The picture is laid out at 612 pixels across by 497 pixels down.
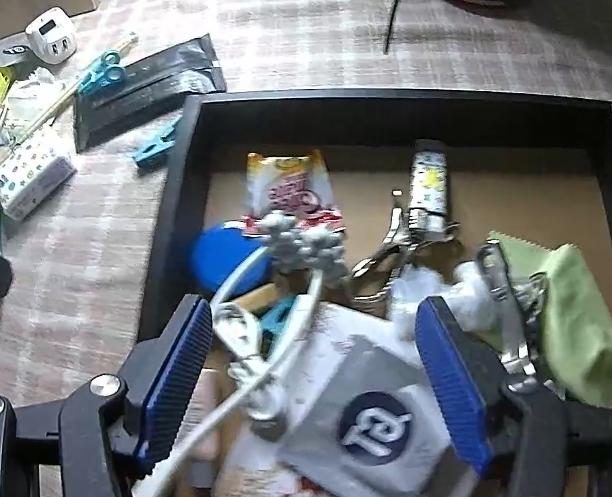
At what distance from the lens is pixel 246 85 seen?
0.329 meters

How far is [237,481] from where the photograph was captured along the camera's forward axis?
0.612 ft

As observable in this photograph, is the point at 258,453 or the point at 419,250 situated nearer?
the point at 258,453

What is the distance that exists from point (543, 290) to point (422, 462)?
12.7 centimetres

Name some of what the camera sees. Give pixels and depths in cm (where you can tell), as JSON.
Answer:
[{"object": "green cloth", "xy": [575, 325], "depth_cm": 21.6}, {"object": "white cable", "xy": [255, 354]}, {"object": "grey logo pouch", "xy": [379, 421], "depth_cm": 18.6}, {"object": "tray", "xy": [176, 215], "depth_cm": 23.8}, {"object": "blue lid", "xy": [224, 256], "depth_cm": 25.2}]

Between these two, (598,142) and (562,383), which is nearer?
(562,383)

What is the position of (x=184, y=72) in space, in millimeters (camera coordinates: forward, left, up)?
(328, 107, 150)

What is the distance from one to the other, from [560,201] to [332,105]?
0.581 feet

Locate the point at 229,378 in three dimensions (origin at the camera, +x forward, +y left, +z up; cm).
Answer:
(23.8, 4.5, -7.8)

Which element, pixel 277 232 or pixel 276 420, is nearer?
pixel 276 420

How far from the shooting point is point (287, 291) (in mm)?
252

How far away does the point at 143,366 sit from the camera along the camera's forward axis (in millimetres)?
86

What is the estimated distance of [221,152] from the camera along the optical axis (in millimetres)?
299

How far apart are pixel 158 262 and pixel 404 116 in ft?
0.598

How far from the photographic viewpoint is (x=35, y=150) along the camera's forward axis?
0.960 ft

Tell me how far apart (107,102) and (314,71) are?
0.185 metres

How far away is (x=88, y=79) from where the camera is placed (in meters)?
0.328

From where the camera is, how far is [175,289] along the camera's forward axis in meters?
0.238
